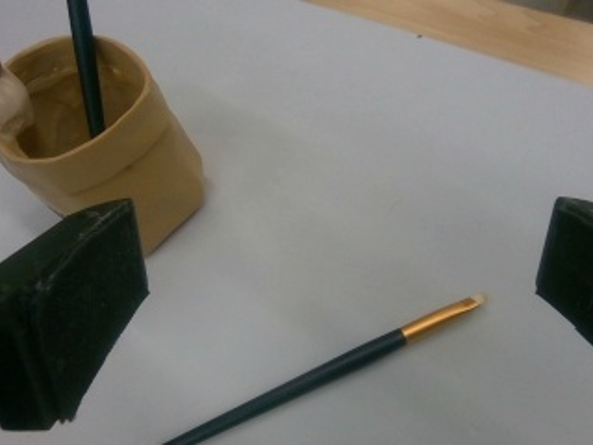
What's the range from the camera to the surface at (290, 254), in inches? About 7.8 inches.
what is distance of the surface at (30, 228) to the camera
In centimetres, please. 22.8 centimetres from the camera.
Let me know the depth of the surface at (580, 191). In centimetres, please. Close to 19.8 centimetres.
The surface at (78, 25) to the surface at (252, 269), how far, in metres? They're about 0.129 metres apart.
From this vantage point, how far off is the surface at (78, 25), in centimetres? About 17.0 centimetres.
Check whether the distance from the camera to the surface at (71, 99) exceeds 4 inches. Yes
